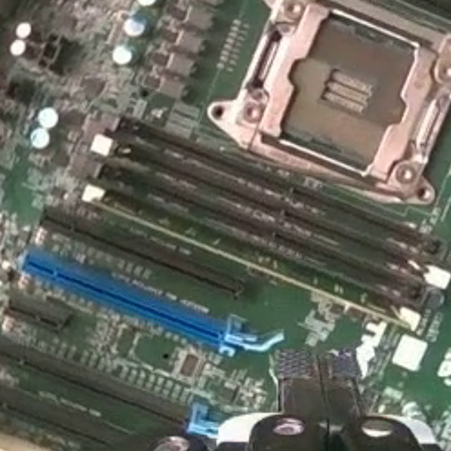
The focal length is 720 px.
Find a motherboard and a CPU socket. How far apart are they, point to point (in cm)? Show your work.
Motherboard: at (282, 111), depth ≈ 30.2 cm
CPU socket: at (342, 99), depth ≈ 30.7 cm
Difference across the image ≈ 2.6 cm
Depth difference = 30.7 - 30.2 = 0.5 cm
Straight-line distance = sqrt(difference across the image^2 + depth difference^2) = sqrt(2.6^2 + 0.5^2) = 2.6 cm
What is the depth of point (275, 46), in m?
0.303
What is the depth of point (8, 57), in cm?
30.4
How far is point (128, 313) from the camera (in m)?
0.312
